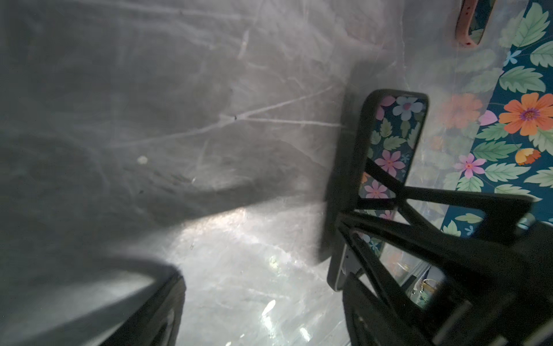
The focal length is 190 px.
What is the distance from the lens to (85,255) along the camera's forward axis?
0.224 feet

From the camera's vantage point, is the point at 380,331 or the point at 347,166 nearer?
the point at 380,331

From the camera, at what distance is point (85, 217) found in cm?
6.5

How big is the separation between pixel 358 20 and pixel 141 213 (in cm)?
15.4

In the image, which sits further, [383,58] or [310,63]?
[383,58]

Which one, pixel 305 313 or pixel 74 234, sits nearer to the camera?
pixel 74 234

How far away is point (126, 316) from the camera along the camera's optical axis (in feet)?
0.27

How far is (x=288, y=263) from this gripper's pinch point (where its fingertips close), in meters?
0.06

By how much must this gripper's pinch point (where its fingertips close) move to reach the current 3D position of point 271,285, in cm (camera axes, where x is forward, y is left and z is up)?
(4.8, -0.5, -2.6)

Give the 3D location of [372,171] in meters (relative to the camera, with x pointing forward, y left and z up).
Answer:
(0.157, -0.087, 0.003)

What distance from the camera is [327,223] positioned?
16.6 centimetres

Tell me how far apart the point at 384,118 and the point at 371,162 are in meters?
0.03

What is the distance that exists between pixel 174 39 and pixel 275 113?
0.169 feet

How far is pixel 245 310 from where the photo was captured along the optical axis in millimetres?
132

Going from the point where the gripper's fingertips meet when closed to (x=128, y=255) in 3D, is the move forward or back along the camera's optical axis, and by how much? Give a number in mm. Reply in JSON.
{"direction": "back", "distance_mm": 17}

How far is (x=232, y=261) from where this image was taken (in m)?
0.11

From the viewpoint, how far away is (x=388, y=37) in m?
0.14

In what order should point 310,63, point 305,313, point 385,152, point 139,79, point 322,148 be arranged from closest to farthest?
point 139,79, point 310,63, point 322,148, point 385,152, point 305,313

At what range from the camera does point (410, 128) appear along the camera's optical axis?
14.5cm

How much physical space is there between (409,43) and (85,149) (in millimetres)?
228

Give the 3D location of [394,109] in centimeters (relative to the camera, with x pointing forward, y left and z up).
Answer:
(14.4, -9.7, 4.6)

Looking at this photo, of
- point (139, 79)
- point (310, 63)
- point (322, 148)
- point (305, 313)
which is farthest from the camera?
point (305, 313)

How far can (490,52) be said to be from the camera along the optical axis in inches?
13.14

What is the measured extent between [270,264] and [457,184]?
695 millimetres

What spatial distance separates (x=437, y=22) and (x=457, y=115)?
21.1cm

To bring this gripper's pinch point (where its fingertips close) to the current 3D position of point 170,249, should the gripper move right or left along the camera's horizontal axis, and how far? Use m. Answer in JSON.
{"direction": "left", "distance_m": 0.042}

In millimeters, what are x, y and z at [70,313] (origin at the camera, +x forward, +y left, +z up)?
(71, 72, -48)
